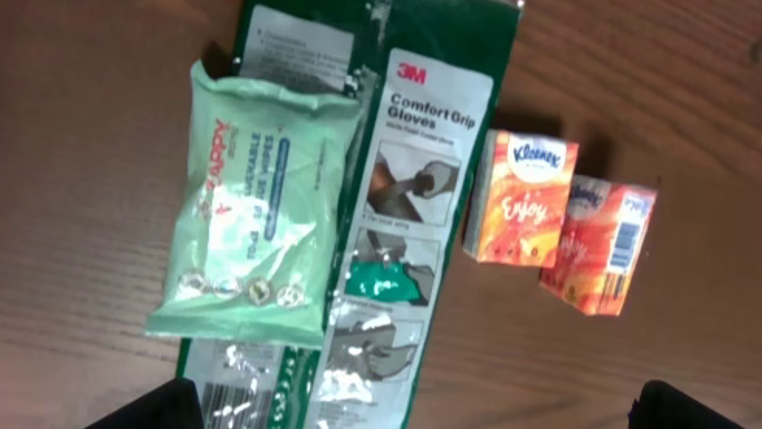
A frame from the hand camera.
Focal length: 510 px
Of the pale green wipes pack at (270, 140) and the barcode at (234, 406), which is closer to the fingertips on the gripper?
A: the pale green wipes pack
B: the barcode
A
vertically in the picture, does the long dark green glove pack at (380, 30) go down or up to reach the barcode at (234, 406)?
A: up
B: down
B
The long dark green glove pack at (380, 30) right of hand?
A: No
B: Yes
A
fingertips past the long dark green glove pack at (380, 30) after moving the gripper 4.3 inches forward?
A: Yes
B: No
B
